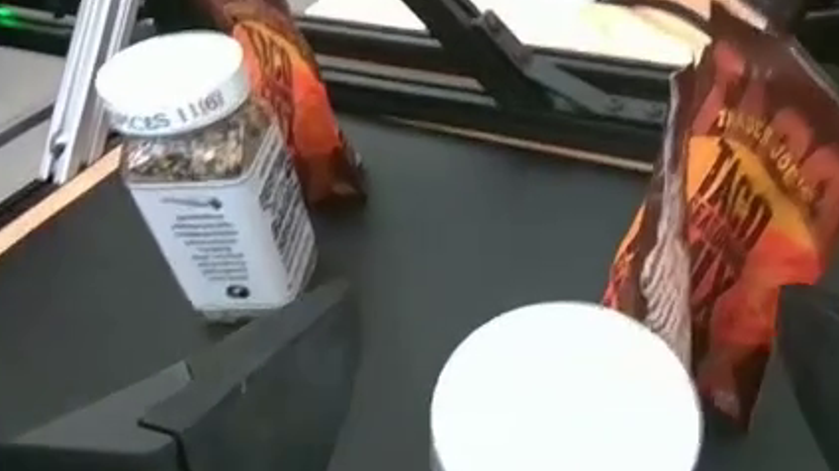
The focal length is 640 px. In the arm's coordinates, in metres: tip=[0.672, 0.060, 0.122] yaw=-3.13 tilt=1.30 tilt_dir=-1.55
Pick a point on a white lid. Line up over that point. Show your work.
White lid: pixel (564, 402)
Where the gripper would land: (572, 346)
Error right in the image ≈ -0.002 m
Error up in the image ≈ -0.011 m
Image right, in the arm's axes = (cos(yaw), sin(yaw)) = (cos(-3.13), sin(-3.13)) = (-1.000, -0.012)
Image up, in the arm's axes = (-sin(yaw), cos(yaw)) = (0.012, -1.000)
Move = error right · image right + error up · image up = -0.002 · (-1.000, -0.012) + (-0.011) · (0.012, -1.000) = (0.002, 0.011) m
New position = tip + move = (0.672, 0.060) + (0.002, 0.011) = (0.674, 0.071) m
Length of the move = √(0.002² + 0.011²) = 0.011 m
Lined up before the move (within 0.02 m)? 0.011 < 0.02, so yes
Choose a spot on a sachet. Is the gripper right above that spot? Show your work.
Sachet: pixel (745, 238)
Where the gripper would land: (572, 346)
Error right in the image ≈ 0.056 m
Error up in the image ≈ 0.066 m
Image right, in the arm's axes = (cos(yaw), sin(yaw)) = (cos(-3.13), sin(-3.13)) = (-1.000, -0.012)
Image up, in the arm's axes = (-sin(yaw), cos(yaw)) = (0.012, -1.000)
Move = error right · image right + error up · image up = 0.056 · (-1.000, -0.012) + 0.066 · (0.012, -1.000) = (-0.055, -0.067) m
New position = tip + move = (0.672, 0.060) + (-0.055, -0.067) = (0.617, -0.007) m
Length of the move = √((-0.055)² + (-0.067)²) = 0.087 m
Lined up (within 0.02 m)? 0.087 ≥ 0.02, so no
